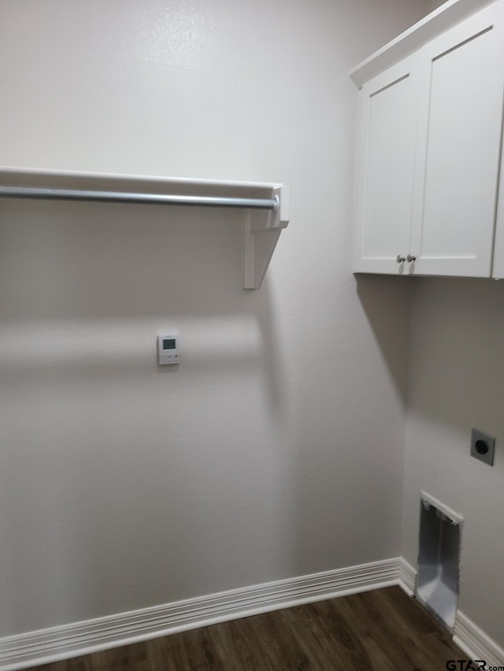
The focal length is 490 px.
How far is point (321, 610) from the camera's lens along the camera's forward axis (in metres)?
2.05

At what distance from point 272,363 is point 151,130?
95 cm

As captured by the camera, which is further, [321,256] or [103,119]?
[321,256]

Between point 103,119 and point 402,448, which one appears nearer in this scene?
point 103,119

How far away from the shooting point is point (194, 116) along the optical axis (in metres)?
1.73

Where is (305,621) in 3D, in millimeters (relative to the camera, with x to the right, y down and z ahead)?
(217, 1148, 1985)

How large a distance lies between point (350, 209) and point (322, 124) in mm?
338

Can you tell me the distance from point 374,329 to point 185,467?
3.11ft

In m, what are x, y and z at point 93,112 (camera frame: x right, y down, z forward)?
(-0.52, -0.73, 1.62)

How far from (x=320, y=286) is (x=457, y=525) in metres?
1.06

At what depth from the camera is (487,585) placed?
1739mm

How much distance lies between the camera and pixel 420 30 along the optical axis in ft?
4.90

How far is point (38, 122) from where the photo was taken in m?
1.58

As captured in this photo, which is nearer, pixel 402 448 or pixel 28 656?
pixel 28 656

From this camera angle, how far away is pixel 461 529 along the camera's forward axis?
73.2 inches

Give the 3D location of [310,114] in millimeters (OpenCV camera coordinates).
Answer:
(221, -833, 1861)

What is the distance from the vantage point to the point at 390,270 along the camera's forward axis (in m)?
1.75

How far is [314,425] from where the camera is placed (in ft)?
6.70

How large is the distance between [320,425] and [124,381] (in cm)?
82

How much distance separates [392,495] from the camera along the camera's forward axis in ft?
7.23

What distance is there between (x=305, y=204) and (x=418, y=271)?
1.77 feet
